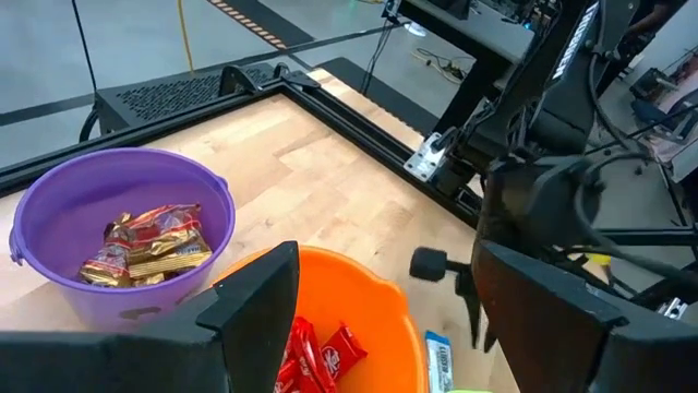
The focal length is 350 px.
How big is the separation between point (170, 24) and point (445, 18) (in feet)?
7.028

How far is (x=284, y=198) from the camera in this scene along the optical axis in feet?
1.679

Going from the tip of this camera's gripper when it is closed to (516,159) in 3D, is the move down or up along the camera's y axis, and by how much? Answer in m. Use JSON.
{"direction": "up", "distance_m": 0.057}

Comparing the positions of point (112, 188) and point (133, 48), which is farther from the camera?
point (133, 48)

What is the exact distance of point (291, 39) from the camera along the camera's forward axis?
288.8 cm

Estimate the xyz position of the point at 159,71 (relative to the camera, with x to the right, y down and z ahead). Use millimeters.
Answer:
(-1120, -748, 2043)

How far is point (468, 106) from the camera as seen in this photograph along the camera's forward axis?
116.6cm

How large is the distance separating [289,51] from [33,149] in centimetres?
182.9

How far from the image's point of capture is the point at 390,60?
3.331 meters

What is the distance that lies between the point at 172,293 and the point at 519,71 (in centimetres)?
51.0

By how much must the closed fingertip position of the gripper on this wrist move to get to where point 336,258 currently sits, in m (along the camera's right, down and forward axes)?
(-0.023, 0.031, 0.192)

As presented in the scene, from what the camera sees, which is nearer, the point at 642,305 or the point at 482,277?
the point at 482,277

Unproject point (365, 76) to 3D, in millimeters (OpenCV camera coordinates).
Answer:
(114, -1001, 2877)

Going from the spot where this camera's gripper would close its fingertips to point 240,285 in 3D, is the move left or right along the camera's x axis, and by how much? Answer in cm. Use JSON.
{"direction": "left", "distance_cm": 3.4}

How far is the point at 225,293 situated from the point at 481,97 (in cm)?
119.9

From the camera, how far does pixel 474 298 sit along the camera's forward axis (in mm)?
386

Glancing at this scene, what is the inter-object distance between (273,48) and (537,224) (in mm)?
2790

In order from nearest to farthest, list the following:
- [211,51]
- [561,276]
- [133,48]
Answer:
[561,276]
[133,48]
[211,51]

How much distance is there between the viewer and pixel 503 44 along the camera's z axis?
3.550 ft

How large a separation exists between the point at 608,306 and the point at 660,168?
5.034 metres

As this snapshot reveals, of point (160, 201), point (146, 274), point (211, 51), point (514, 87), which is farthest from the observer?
point (211, 51)

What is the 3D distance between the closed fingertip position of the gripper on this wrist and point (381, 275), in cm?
38.1

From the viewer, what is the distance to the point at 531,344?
7.7 centimetres

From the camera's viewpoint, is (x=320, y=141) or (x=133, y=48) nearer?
(x=320, y=141)

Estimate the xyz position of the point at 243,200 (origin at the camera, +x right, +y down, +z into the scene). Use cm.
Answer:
(-14.7, 0.1, 48.1)

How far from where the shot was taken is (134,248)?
1.071 ft

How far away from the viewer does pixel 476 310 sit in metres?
0.394
